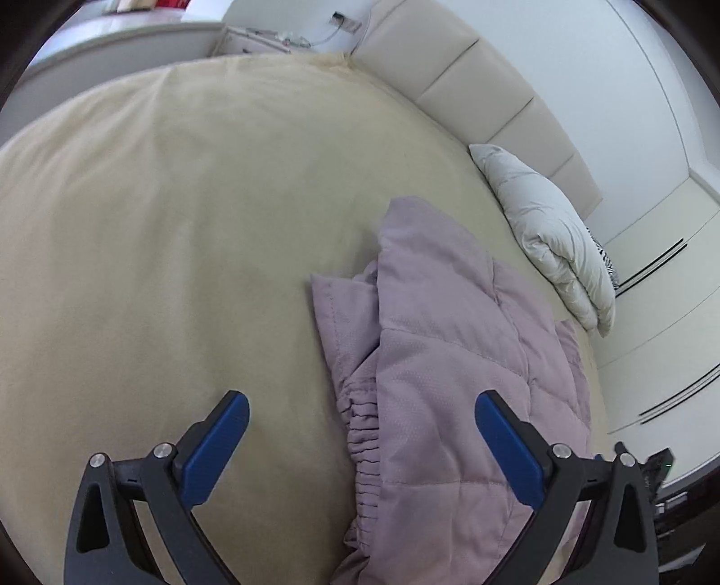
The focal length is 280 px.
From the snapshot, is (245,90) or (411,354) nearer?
(411,354)

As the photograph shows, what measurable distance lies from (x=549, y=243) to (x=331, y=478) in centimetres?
92.8

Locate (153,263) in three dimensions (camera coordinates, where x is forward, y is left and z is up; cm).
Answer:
(11.6, 11.2, 2.6)

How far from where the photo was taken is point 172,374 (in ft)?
0.332

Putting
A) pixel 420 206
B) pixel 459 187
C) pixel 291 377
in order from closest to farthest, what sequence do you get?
pixel 291 377 < pixel 420 206 < pixel 459 187

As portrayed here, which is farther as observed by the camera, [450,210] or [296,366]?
[450,210]

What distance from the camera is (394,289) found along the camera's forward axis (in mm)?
170

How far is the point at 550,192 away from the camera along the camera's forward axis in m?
0.790

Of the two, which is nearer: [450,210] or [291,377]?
[291,377]

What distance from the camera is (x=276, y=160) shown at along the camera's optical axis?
0.737 ft

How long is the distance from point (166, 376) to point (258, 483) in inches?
2.52

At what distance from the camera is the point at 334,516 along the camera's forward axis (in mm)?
112

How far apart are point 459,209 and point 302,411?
1.762 feet

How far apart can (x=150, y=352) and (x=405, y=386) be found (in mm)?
124

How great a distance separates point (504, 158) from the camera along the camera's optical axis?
0.994 m

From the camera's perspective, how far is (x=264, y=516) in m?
0.094

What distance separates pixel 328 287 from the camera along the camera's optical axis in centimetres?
17.5

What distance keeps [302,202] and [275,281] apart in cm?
9.1

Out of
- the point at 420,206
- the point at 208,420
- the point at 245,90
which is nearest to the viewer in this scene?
the point at 208,420

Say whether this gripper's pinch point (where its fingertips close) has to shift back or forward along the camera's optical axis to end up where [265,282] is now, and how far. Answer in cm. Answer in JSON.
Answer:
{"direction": "forward", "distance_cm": 2.7}

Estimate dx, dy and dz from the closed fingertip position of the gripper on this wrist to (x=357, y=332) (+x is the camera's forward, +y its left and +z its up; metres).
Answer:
(0.031, 0.002, 0.022)

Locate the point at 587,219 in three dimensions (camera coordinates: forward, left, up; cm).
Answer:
(145.4, -169.0, 68.5)

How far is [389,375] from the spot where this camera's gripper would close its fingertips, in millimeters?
15

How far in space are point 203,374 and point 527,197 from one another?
106.1 centimetres

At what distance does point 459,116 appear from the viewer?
1118 millimetres

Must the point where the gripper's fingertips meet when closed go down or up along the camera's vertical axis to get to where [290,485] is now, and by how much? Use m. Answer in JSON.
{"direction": "down", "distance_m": 0.049}

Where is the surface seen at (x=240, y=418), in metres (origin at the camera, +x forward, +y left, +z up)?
(0.095, 0.047, -0.042)
